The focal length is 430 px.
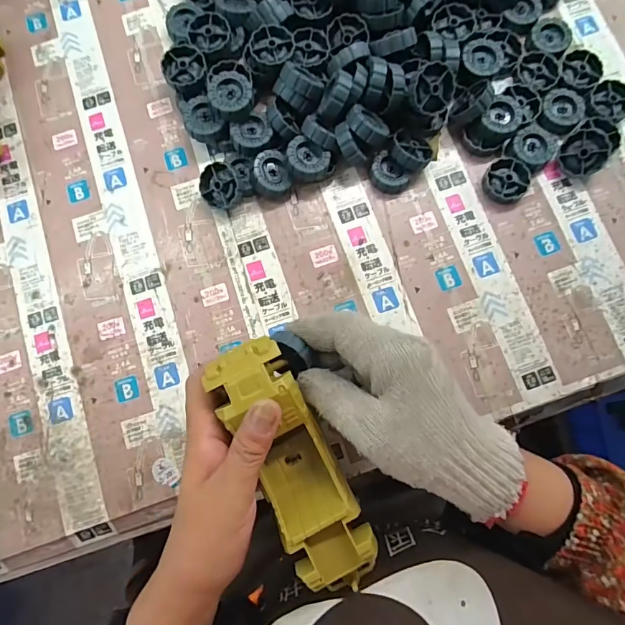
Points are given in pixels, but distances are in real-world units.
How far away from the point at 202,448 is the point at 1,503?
0.222 metres

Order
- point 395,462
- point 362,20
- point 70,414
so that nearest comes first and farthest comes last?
point 395,462 < point 70,414 < point 362,20

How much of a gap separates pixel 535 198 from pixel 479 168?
0.057 metres

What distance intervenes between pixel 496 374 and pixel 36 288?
411mm

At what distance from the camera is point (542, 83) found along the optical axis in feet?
1.332

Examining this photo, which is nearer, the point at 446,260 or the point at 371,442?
the point at 371,442

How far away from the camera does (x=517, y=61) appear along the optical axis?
1.347 ft

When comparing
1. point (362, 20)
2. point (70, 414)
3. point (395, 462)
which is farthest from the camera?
point (362, 20)

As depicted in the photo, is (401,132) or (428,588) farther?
(401,132)

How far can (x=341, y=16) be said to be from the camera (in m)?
0.399

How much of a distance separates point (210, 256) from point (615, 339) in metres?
0.357

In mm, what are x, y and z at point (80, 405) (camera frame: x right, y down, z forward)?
(-199, 79, 363)

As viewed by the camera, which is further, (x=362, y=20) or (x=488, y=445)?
(x=362, y=20)

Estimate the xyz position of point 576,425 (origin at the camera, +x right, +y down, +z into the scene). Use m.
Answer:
(0.553, 0.238, 0.902)

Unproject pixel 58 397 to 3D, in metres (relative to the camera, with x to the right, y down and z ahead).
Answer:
(-0.219, 0.073, 0.363)

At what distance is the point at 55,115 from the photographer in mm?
411

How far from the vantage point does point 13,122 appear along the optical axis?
1.359ft

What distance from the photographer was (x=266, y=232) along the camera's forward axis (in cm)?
38.6

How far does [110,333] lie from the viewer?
1.223 ft

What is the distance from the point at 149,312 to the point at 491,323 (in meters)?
0.299

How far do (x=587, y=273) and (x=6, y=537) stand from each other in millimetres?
544

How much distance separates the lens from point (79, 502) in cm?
34.9

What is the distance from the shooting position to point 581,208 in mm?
393
